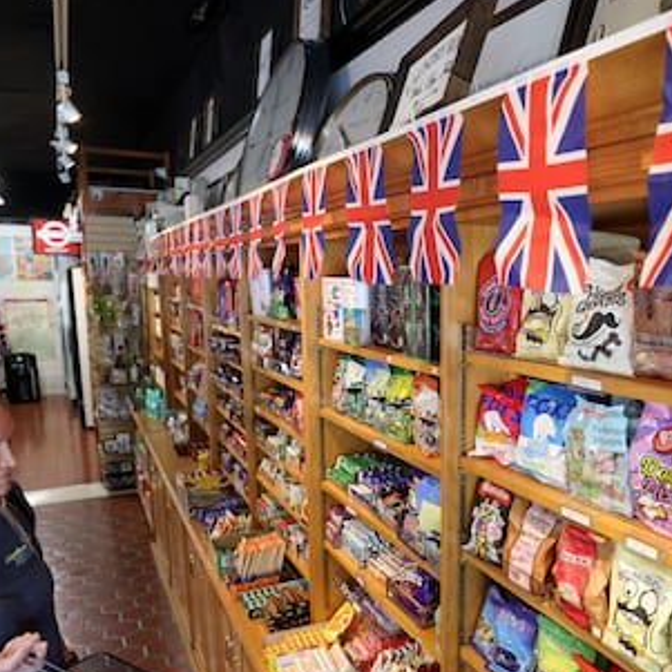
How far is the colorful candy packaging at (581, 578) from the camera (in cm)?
139.8
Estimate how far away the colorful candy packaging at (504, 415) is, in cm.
164.3
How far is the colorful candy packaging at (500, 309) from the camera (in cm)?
160.7
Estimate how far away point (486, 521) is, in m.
1.657
